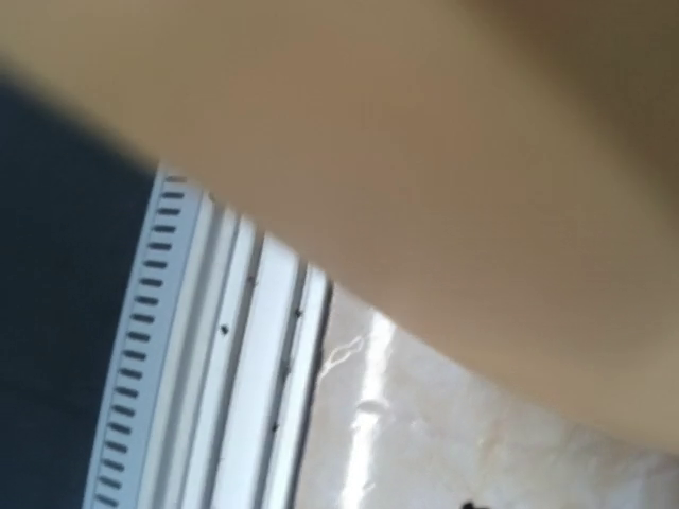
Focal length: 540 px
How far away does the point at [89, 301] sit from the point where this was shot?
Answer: Its depth is about 327 millimeters.
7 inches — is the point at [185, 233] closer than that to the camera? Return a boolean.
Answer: False
